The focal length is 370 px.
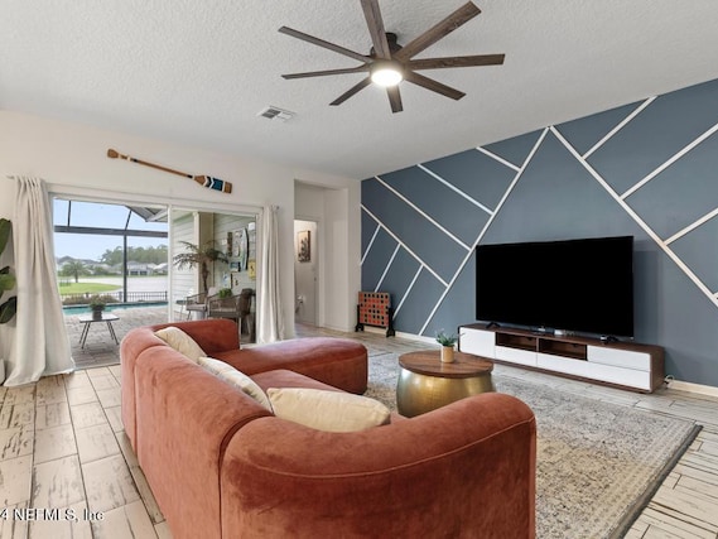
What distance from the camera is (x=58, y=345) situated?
405 cm

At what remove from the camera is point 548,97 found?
3538 mm

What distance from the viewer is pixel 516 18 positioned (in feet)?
7.94

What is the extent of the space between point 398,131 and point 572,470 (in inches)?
147

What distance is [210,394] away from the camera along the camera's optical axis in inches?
49.9

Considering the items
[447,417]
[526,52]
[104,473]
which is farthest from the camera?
[526,52]

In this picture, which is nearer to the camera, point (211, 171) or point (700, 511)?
point (700, 511)

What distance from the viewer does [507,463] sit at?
3.77 ft

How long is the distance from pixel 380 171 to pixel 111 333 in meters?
4.81

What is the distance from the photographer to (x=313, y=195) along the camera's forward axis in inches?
280

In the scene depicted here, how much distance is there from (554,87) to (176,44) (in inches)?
125

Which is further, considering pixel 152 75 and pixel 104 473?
pixel 152 75

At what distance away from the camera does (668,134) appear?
3479 millimetres

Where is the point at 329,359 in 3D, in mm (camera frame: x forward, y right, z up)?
(3089, -241, -747)

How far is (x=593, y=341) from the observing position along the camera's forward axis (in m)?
3.66

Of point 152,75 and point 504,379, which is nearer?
point 152,75

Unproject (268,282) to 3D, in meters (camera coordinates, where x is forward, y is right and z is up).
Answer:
(5.59, -1.37, -0.19)

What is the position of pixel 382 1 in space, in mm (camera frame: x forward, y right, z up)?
(2279, 149, 1650)

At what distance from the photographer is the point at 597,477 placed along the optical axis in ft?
6.61

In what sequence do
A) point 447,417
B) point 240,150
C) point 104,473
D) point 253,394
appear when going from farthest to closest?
point 240,150
point 104,473
point 253,394
point 447,417

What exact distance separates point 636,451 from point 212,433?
2.57 m

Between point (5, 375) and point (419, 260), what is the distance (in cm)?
508

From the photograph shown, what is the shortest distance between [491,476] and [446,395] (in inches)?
54.9
